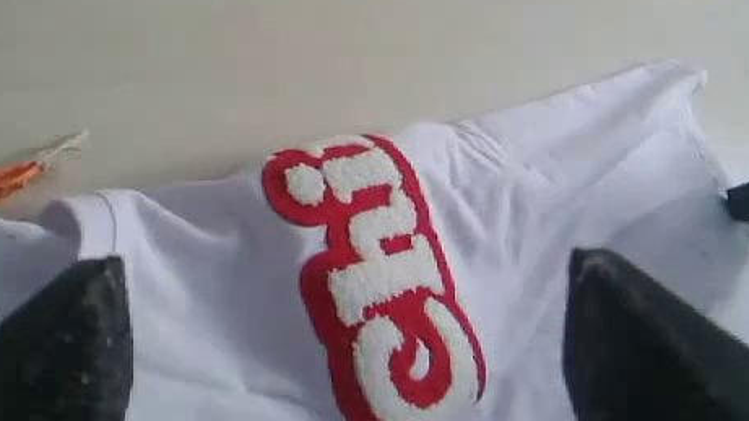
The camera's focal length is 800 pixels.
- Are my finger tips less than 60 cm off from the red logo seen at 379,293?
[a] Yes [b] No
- a
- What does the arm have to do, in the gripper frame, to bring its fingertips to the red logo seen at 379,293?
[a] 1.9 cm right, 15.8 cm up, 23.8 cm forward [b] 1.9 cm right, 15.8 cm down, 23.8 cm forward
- b
